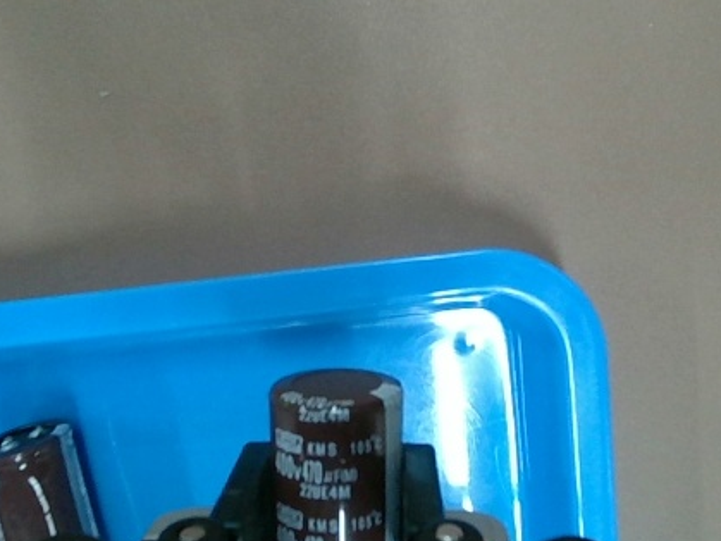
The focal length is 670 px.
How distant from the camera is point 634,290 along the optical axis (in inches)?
9.05

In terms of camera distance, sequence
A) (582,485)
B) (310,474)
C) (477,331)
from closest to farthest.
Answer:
(310,474)
(582,485)
(477,331)

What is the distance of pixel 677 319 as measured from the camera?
0.759 feet

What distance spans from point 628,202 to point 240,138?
0.437 ft

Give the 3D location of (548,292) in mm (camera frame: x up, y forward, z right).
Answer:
(-6, 197, 56)

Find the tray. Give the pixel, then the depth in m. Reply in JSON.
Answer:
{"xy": [511, 324], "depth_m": 0.225}

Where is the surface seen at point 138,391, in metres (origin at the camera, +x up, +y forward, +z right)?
(-0.042, 0.235, -0.077)

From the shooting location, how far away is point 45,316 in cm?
19.9

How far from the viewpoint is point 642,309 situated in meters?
0.231

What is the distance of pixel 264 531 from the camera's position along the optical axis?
0.146 meters

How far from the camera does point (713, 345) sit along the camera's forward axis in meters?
0.233

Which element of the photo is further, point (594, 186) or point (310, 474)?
point (594, 186)

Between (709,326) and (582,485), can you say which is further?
(709,326)

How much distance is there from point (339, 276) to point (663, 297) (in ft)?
0.385

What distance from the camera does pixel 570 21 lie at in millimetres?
214

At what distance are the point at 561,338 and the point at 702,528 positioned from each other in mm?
109

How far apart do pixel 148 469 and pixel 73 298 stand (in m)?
0.076

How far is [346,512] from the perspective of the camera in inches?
5.45
